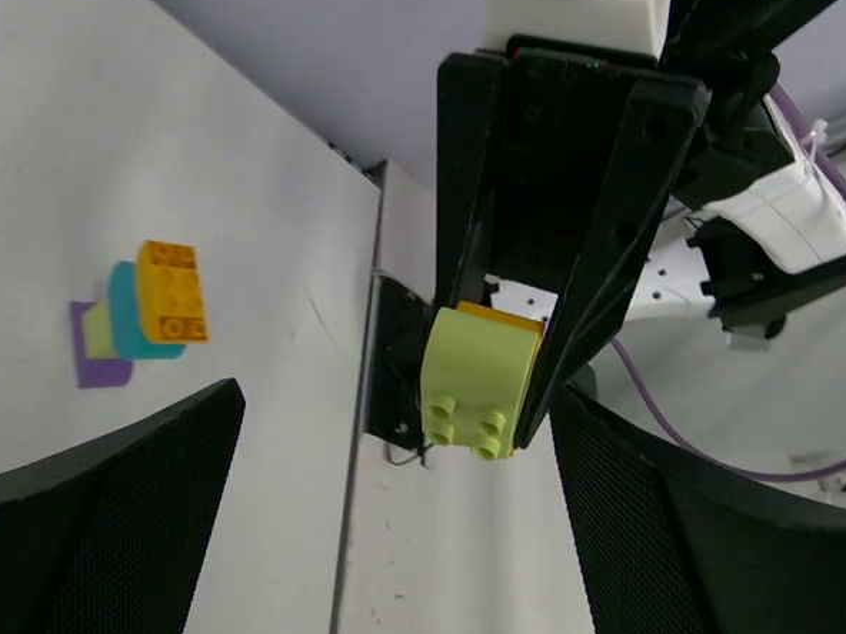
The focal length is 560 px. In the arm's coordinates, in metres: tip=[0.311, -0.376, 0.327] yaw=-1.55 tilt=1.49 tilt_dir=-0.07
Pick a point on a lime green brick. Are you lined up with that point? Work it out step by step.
Lime green brick: at (479, 357)
Where the gripper would land if lowered vertically: (24, 540)
Gap right in the image ≈ 0.023 m
Gap up in the image ≈ 0.017 m
Image right, in the arm's axes = (cos(yaw), sin(yaw)) = (cos(-1.55), sin(-1.55)) = (0.021, -1.000)
Image up, in the arm's axes = (-sin(yaw), cos(yaw)) = (1.000, 0.021)
Move = gap right × image right + gap up × image up = 0.023 × (0.021, -1.000) + 0.017 × (1.000, 0.021) = (0.017, -0.023) m
Target = tip + move = (0.311, -0.376) + (0.017, -0.023) = (0.328, -0.399) m
Distance to move = √(0.017² + (-0.023)²) = 0.029 m
Lined up (within 0.02 m)? 0.029 ≥ 0.02, so no
